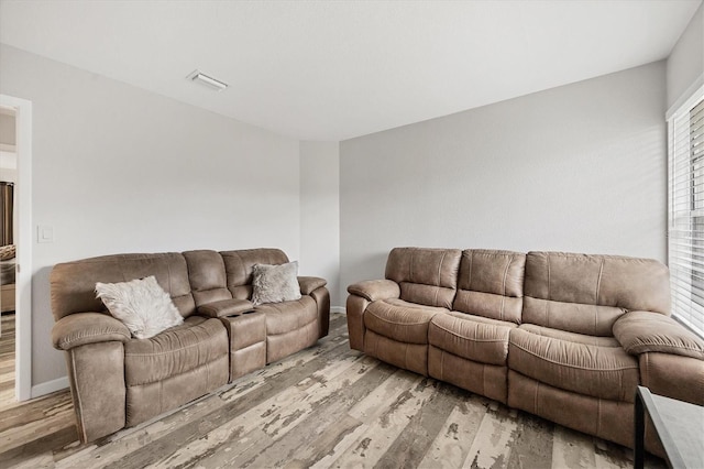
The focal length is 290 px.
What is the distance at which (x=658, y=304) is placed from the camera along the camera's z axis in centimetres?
199

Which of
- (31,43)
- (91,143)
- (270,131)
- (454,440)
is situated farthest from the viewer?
(270,131)

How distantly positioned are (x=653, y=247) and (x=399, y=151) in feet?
8.34

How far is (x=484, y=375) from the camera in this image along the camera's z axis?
1.98m

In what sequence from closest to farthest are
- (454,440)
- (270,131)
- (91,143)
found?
(454,440) < (91,143) < (270,131)

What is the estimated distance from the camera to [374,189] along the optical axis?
3.88 m

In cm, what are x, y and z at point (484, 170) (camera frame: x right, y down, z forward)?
(140, -68, 302)

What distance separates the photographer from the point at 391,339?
2.48 meters

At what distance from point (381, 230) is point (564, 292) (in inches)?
81.7

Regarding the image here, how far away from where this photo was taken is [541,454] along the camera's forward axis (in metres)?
1.54

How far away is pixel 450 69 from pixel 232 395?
120 inches

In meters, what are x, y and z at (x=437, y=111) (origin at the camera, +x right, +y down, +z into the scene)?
(0.95, -1.36, 3.18)

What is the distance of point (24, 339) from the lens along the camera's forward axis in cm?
210

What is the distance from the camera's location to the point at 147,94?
2.74 m

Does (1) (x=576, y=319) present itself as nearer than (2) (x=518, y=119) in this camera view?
Yes

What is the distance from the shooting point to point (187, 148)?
3.04 meters

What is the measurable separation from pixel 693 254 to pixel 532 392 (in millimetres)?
1483

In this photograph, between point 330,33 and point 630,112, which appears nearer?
point 330,33

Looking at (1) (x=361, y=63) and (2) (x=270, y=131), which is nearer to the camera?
(1) (x=361, y=63)

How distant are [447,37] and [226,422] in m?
2.91

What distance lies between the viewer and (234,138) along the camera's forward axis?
344 centimetres

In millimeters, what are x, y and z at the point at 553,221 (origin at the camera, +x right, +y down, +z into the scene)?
(1872, -117, 2656)

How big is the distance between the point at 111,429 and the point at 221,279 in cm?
140
